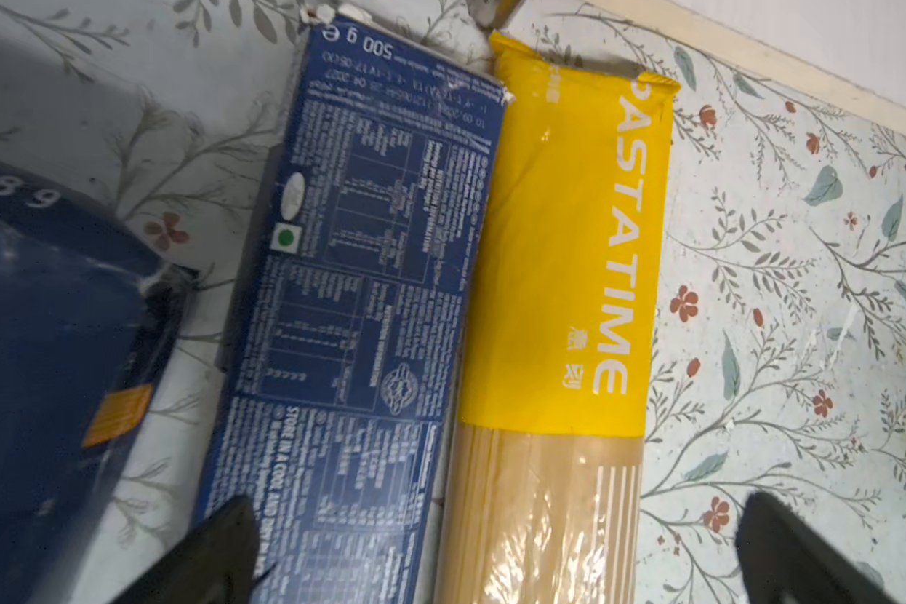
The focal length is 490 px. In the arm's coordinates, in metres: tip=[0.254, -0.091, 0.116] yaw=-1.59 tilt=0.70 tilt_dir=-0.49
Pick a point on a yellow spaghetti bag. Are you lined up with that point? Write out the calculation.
Yellow spaghetti bag: pixel (533, 594)
Going straight down, the gripper lands at: (422, 438)
Error right in the picture ~ 0.045 m
Error up in the picture ~ -0.056 m
Picture right, in the arm's axes = (cos(yaw), sin(yaw)) = (cos(-1.59), sin(-1.59)) = (-0.019, -1.000)
Picture up, in the arm's axes = (-sin(yaw), cos(yaw)) = (1.000, -0.019)
Move = error right * picture right + error up * picture up = 0.045 * (-0.019, -1.000) + (-0.056) * (1.000, -0.019) = (-0.057, -0.044) m
New position = tip + move = (0.254, -0.091) + (-0.057, -0.044) = (0.197, -0.135) m
Length of the move = sqrt((-0.057)**2 + (-0.044)**2) = 0.072 m
Lined up (within 0.02 m)? 0.072 >= 0.02, so no
